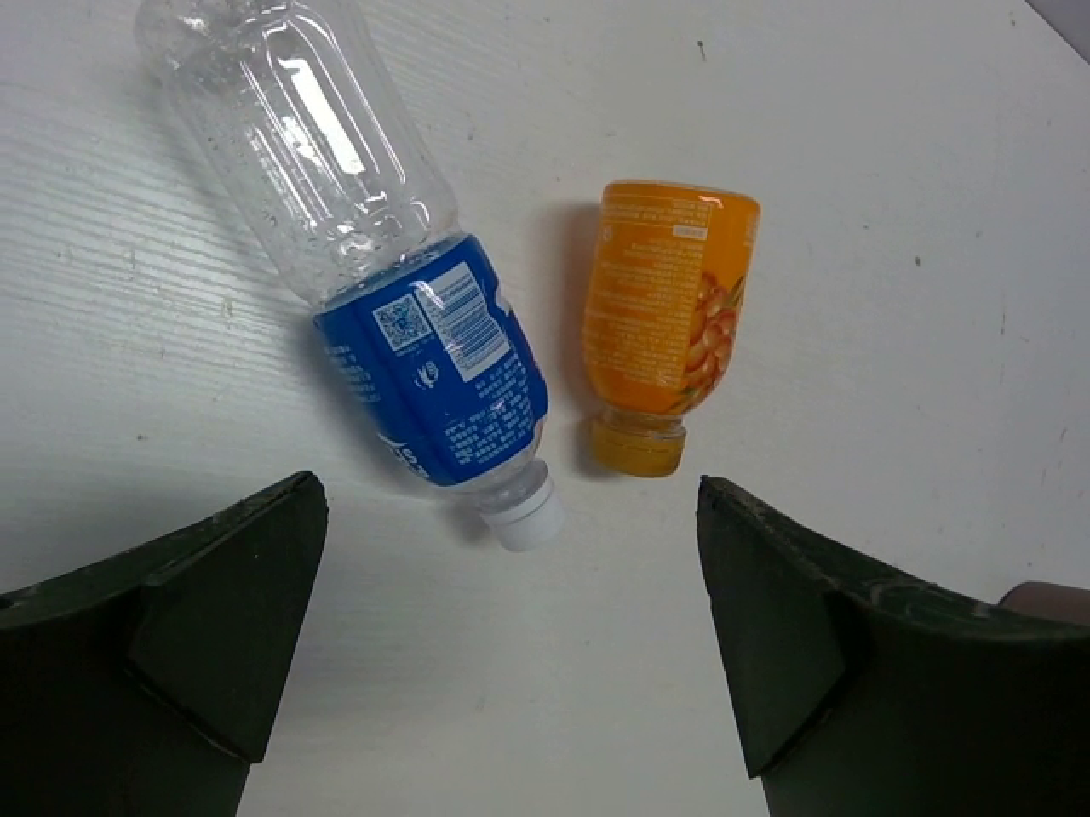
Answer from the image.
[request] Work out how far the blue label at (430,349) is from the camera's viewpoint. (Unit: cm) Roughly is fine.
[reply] From the viewpoint of this photo, the blue label at (430,349) is 21 cm away.
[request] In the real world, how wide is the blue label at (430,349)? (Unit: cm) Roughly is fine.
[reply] Side to side, the width of the blue label at (430,349) is about 6 cm.
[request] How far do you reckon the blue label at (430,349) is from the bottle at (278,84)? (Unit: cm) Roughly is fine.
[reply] distance from the blue label at (430,349) to the bottle at (278,84) is roughly 12 cm
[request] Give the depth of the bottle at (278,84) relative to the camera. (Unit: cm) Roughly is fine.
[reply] From the lens, the bottle at (278,84) is about 24 cm away.
